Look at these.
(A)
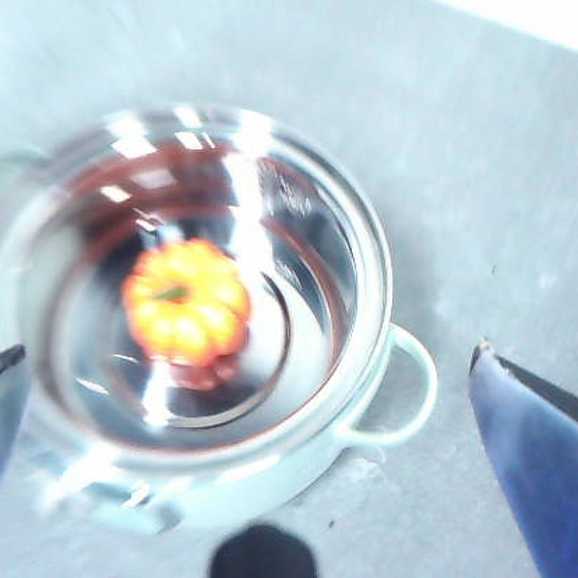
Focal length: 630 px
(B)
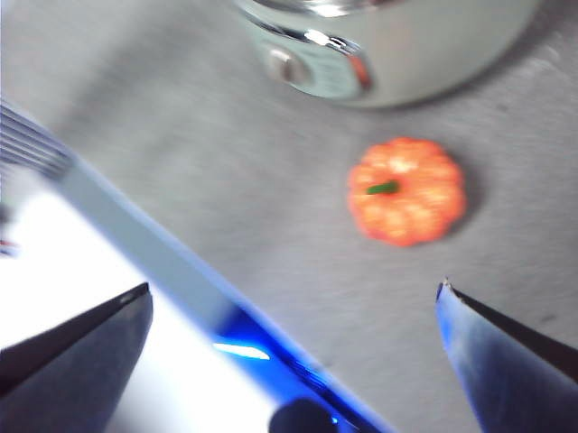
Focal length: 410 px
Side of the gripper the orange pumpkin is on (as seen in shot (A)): left
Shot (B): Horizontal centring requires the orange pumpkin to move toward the left.
